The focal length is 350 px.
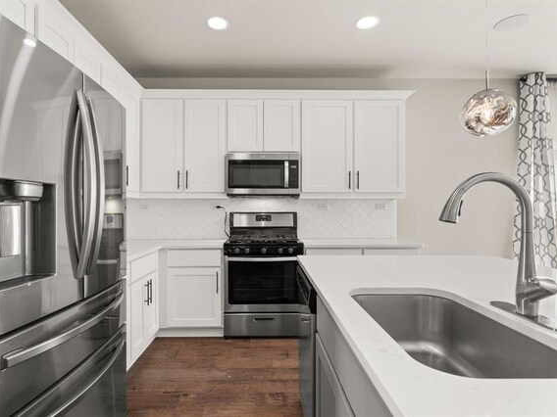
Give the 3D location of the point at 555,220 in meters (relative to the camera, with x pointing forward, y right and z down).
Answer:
(3.80, 2.93, 0.13)

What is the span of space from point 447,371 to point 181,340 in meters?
2.56

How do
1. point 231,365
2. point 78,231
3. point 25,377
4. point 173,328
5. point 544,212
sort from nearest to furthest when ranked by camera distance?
point 25,377, point 78,231, point 231,365, point 173,328, point 544,212

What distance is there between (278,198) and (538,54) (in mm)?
2845

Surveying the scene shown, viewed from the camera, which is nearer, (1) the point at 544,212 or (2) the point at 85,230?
(2) the point at 85,230

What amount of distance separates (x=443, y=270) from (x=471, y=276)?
0.43ft

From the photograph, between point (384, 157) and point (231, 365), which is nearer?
point (231, 365)

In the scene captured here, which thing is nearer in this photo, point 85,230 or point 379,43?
point 85,230

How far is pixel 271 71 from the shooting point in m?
3.68

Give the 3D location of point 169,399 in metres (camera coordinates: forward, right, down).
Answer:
(2.15, -0.69, 1.20)

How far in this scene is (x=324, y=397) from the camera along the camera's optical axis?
1.30 metres

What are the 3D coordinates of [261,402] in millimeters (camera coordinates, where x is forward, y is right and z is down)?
(2138, -108, 1203)

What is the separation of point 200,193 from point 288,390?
1950 mm

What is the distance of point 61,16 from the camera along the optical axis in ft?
6.35

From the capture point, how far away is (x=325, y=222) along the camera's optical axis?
377 centimetres

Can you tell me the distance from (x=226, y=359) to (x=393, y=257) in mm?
1646

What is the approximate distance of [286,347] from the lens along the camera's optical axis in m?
3.01

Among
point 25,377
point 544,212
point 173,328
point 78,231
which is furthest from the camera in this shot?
point 544,212

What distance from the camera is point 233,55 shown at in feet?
10.8

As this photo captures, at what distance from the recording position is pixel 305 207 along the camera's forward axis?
3747 mm

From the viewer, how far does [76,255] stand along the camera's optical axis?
1.18 m

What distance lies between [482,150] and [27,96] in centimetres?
429

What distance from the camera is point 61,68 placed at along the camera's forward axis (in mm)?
1115
